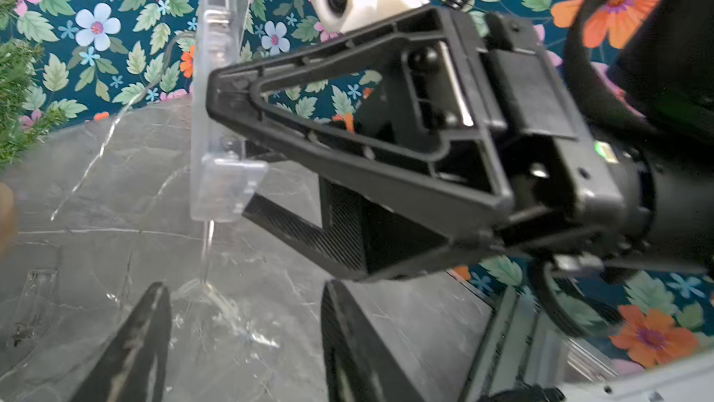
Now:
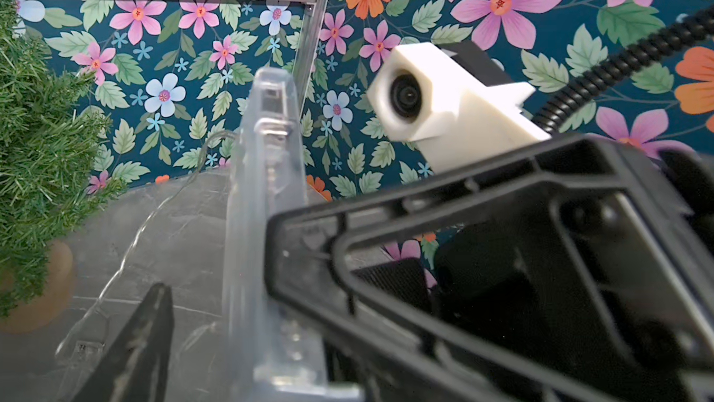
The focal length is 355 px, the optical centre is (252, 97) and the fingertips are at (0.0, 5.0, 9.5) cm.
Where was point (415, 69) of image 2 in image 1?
out of view
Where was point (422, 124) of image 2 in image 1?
[347, 16]
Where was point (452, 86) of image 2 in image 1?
out of view
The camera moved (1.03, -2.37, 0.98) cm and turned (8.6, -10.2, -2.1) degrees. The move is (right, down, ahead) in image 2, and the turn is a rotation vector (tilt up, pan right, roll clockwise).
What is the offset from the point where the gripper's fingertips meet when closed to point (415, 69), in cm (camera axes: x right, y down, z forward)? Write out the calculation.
Same point in image 1: out of view, so can't triangulate
Estimated depth ~ 15.2 cm
Right of the camera = (x - centre x) * depth / focal length = (415 - 252) * 15.2 / 355 = 7.0 cm
Down from the camera = (y - centre y) * depth / focal length = (69 - 97) * 15.2 / 355 = -1.2 cm
Offset = (right, down, depth) - fingertips = (7.0, -1.2, 15.2) - (0.0, 5.0, 9.5) = (7.0, -6.2, 5.7) cm
Would closing now pinch that exact spot? no
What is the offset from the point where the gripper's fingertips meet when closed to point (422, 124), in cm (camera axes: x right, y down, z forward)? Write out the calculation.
Same point in image 1: (347, 16)
Lens distortion: small, but non-square pixels can throw off triangulation
Estimated depth ~ 15.0 cm
Right of the camera = (x - centre x) * depth / focal length = (422 - 252) * 15.0 / 355 = 7.2 cm
Down from the camera = (y - centre y) * depth / focal length = (124 - 97) * 15.0 / 355 = 1.1 cm
Offset = (right, down, depth) - fingertips = (7.2, 1.1, 15.0) - (0.0, 5.0, 9.5) = (7.2, -3.9, 5.5) cm
Would closing now pinch that exact spot? no
